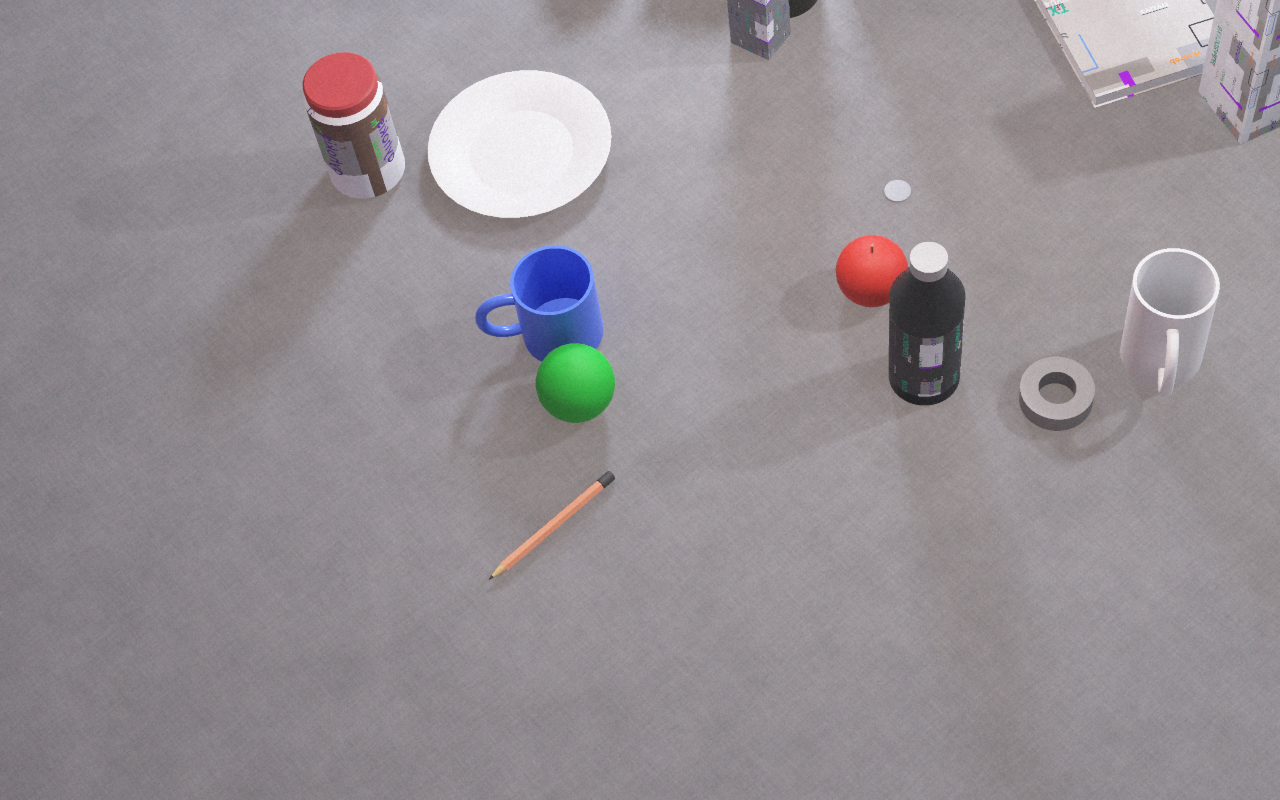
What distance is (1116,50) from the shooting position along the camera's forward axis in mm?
2020

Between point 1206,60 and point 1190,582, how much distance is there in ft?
1.662

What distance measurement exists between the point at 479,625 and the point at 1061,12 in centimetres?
80.9

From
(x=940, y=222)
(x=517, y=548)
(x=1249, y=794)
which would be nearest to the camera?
(x=1249, y=794)

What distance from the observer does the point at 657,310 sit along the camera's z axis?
1936 millimetres

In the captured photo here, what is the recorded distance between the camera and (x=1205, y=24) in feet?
6.648

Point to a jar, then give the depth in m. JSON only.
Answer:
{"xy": [353, 125], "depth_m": 1.933}

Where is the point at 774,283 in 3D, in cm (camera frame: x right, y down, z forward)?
(12.0, -10.4, 194.0)

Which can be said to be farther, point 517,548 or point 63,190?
point 63,190

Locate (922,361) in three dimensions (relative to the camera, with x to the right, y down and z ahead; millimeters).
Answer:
(235, -32, 1800)

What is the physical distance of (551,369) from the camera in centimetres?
183.8

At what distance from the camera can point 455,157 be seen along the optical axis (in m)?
2.034

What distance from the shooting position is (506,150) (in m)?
2.040

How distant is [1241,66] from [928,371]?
0.405 meters

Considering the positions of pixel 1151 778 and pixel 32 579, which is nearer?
pixel 1151 778

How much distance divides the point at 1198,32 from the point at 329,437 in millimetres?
886

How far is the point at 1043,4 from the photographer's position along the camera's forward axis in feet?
6.750

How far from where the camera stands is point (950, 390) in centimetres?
185.4
